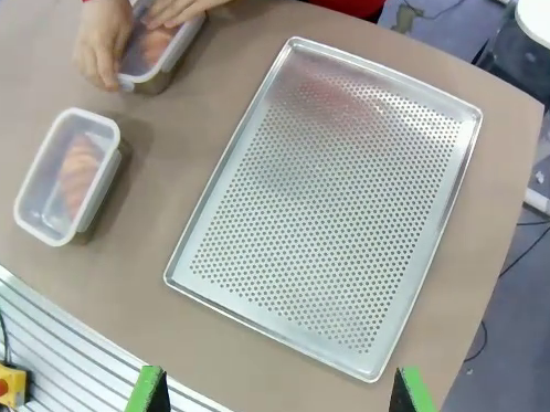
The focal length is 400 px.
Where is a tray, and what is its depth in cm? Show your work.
Location: (309, 240)
Opposite edges: (224, 152), (434, 251)
Span in pixels = sqrt((434 - 224)^2 + (251 - 152)^2) = 232 px
Real span: about 30.9 cm
Distance from the camera = focal length * real span / span in pixels = 400 * 30.9 / 232 = 53.3 cm
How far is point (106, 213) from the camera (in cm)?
54.5
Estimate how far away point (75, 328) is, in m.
0.674
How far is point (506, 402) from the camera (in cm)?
125.9
